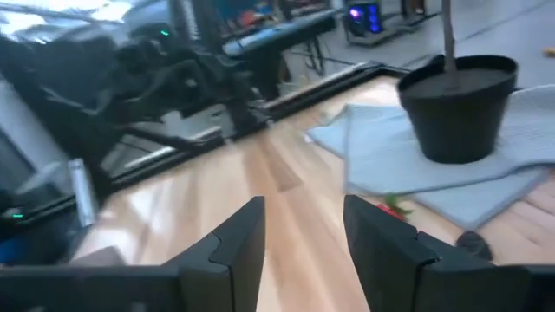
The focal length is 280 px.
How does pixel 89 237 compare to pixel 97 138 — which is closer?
pixel 89 237

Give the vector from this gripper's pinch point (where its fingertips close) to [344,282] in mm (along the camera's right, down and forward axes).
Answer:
(51, 98, 152)

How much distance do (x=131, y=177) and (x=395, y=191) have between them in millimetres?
584

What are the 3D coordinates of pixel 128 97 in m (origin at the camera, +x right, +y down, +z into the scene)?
(-0.220, -0.089, 0.413)

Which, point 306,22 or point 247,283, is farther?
point 306,22

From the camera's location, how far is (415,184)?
1.082ft

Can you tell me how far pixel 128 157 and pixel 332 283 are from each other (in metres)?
0.662

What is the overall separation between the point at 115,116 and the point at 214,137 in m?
0.283

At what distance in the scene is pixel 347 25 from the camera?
15.536 feet

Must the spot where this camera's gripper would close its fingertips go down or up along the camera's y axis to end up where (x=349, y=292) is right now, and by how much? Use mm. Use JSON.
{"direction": "down", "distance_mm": 102}

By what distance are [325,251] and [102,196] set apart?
0.557 meters

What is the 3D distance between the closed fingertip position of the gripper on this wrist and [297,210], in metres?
0.272

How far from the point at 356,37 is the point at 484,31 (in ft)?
6.006

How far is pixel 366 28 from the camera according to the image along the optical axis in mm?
4452

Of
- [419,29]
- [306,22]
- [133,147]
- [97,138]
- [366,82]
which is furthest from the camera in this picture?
[419,29]

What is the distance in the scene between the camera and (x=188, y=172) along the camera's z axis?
608mm

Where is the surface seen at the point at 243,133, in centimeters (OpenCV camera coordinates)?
(-8.2, -5.8, 66.0)

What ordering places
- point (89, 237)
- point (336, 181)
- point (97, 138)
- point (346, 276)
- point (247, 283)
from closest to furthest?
point (247, 283)
point (346, 276)
point (336, 181)
point (89, 237)
point (97, 138)

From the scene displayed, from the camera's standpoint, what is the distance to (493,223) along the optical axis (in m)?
0.258

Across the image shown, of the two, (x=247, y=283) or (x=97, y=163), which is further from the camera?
(x=97, y=163)

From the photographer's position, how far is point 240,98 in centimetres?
64.2

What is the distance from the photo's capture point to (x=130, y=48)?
1.353ft

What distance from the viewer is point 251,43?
1.023 metres

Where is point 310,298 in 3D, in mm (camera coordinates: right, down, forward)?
(29, 130, 261)

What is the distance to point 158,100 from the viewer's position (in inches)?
16.37

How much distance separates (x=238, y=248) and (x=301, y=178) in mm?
373

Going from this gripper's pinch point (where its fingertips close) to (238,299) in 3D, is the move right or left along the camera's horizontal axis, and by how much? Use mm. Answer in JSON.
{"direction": "left", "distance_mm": 20}
